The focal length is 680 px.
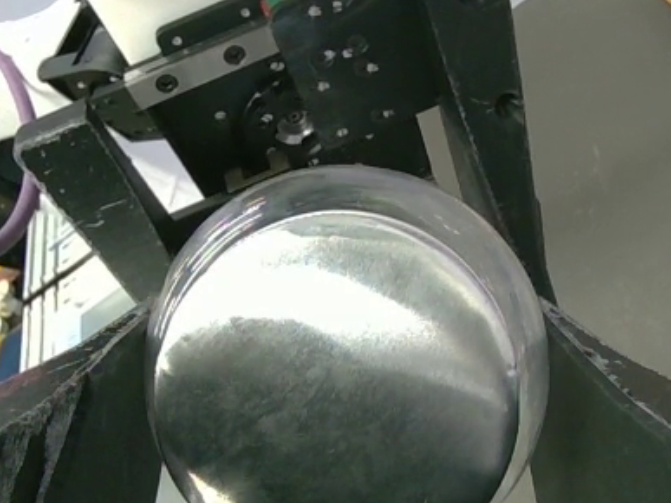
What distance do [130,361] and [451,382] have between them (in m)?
0.052

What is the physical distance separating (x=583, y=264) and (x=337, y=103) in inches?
17.45

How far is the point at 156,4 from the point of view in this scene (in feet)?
0.587

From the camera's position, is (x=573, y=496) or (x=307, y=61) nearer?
(x=573, y=496)

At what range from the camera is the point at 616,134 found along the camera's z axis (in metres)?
0.607

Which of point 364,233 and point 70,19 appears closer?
point 364,233

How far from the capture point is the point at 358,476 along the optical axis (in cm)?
9.9

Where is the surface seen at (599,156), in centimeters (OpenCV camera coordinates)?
(24.2, -8.7, 60.9)

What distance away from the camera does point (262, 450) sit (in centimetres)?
10.1

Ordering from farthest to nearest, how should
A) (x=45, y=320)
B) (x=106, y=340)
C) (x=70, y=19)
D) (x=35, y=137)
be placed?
(x=45, y=320) → (x=70, y=19) → (x=35, y=137) → (x=106, y=340)

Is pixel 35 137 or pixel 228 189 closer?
pixel 35 137

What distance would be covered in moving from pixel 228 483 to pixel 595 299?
512 mm

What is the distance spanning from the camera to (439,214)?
0.366 ft

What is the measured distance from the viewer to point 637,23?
641mm

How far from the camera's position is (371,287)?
0.320 ft

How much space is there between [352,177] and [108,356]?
49 millimetres

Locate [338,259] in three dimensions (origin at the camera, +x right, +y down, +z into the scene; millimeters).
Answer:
(1, 1, 98)

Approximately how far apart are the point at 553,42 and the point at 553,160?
0.146m

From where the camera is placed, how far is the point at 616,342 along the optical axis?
1.753 ft

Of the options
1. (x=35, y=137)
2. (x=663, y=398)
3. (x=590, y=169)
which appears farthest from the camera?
(x=590, y=169)

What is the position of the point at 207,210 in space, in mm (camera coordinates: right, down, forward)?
(-37, -12, 201)

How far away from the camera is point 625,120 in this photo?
1.990 feet

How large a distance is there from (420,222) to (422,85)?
0.319 ft
